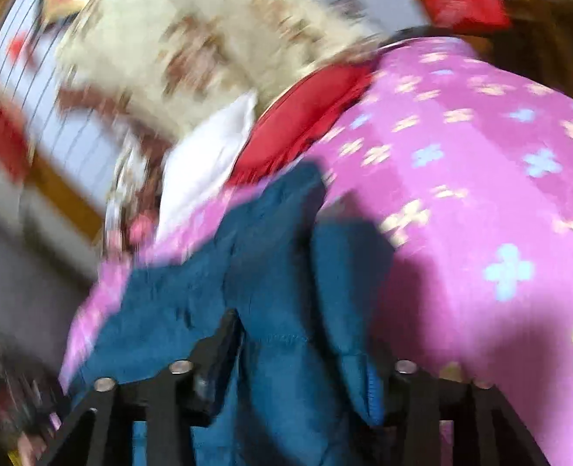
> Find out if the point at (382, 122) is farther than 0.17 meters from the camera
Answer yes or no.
yes
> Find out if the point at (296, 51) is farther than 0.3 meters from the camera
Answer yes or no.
yes
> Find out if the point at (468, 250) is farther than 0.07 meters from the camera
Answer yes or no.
yes
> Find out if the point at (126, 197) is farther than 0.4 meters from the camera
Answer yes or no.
yes
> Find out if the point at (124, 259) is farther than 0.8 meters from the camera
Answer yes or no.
yes
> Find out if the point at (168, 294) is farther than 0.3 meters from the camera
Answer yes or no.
no
